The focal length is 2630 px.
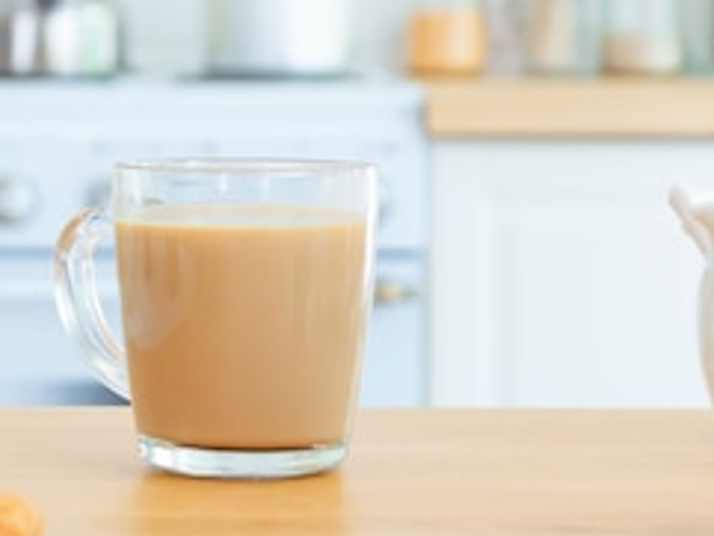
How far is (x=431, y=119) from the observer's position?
2923mm

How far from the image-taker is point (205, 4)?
3.39 m

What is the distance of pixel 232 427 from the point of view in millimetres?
1055

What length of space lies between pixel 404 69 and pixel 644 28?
34 centimetres

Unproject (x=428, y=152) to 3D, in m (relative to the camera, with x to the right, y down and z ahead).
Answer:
(0.08, -0.13, 2.94)

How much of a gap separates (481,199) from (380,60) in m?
0.73

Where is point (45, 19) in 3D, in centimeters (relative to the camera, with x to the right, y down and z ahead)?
(-37, -29, 310)

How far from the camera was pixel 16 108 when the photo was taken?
291cm

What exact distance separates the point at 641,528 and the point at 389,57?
2.72 m

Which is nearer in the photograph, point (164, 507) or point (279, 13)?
point (164, 507)

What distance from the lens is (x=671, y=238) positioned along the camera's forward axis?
299 cm

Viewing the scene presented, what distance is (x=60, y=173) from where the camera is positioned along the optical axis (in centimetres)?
292

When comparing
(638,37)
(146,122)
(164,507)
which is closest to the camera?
(164,507)

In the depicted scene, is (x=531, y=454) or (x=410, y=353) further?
(x=410, y=353)

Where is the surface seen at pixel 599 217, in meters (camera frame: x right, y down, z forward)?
(0.27, -0.06, 2.98)

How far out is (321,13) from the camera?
10.8 feet

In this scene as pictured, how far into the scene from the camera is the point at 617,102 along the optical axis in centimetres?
296

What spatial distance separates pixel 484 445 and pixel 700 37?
8.39 ft

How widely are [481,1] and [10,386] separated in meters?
0.99

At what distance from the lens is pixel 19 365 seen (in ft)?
9.56

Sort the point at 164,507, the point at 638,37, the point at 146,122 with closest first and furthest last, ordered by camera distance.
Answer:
the point at 164,507 < the point at 146,122 < the point at 638,37

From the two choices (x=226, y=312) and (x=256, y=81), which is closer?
(x=226, y=312)

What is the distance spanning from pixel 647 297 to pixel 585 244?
0.09 metres
